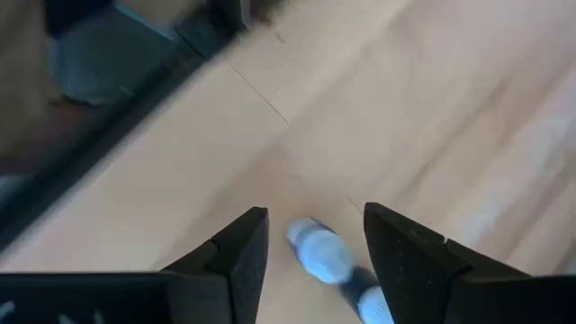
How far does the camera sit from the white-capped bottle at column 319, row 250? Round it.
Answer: Roughly 11 cm
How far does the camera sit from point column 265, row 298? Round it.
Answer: Roughly 14 cm
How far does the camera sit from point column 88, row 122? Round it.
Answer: Roughly 12 cm
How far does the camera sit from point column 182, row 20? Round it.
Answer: Roughly 13 cm
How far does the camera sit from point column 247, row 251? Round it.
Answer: Roughly 7 cm
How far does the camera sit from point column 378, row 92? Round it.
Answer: Roughly 15 cm
